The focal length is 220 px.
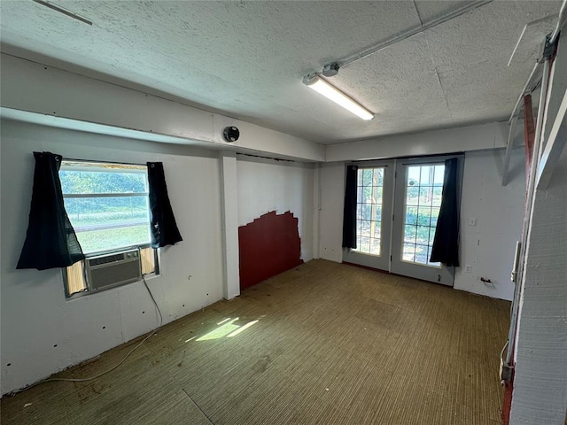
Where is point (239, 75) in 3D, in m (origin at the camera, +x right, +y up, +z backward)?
(-0.34, 1.06, -1.71)

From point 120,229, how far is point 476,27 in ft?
10.6

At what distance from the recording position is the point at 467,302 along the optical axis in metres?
3.22

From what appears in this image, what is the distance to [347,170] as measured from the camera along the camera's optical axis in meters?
4.64

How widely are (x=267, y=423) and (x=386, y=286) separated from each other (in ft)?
9.47

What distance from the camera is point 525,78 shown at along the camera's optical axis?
171cm

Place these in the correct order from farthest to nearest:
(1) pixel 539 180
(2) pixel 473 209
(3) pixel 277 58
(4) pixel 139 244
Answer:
(2) pixel 473 209, (4) pixel 139 244, (3) pixel 277 58, (1) pixel 539 180

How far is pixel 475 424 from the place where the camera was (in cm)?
156

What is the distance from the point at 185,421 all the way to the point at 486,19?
309cm

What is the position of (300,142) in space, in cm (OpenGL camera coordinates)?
(30, 121, -386)

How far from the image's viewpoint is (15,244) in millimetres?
1782

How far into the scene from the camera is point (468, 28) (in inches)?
47.1

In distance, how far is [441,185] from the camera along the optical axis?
362cm

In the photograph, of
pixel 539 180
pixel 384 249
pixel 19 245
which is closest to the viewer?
pixel 539 180

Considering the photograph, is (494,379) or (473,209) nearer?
(494,379)

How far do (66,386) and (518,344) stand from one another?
10.6 feet

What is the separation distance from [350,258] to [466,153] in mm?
2729

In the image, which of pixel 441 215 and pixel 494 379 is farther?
pixel 441 215

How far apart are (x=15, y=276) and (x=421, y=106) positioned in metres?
4.04

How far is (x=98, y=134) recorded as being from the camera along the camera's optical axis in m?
2.14

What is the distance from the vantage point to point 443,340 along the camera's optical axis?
95.6 inches

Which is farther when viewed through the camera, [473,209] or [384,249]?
[384,249]

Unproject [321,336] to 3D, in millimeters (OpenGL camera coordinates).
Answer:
(430, -1412, -2525)
